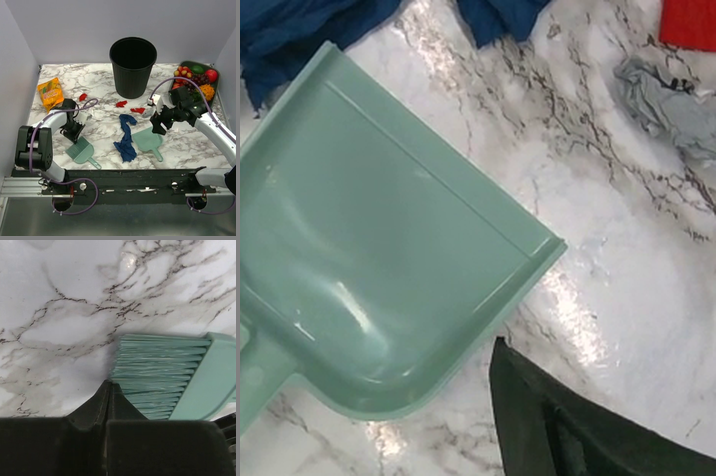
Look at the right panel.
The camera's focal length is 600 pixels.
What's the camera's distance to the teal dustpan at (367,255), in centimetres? 28.5 centimetres
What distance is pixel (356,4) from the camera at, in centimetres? 26.8 centimetres
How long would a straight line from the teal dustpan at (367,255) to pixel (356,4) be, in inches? 4.5 inches
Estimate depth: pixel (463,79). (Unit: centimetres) 28.3 centimetres
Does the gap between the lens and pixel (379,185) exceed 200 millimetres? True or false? true
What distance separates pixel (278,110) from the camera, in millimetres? 259 millimetres
